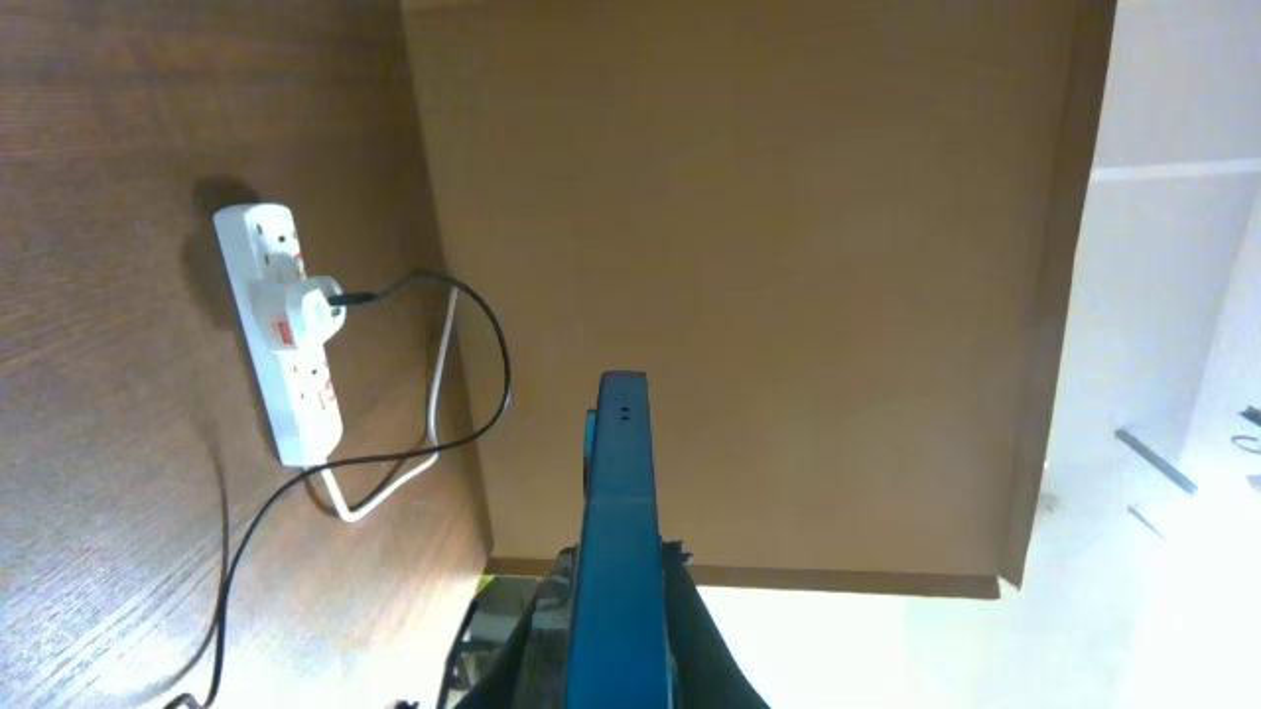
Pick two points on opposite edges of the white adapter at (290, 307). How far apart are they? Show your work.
Actual span ≈ 20.3 cm
Opposite edges: (263, 206), (330, 451)
Span in the image = √((330 - 263)² + (451 - 206)²) = 254 px
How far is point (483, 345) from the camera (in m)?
0.911
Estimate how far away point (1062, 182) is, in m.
0.718
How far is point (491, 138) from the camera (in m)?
0.805
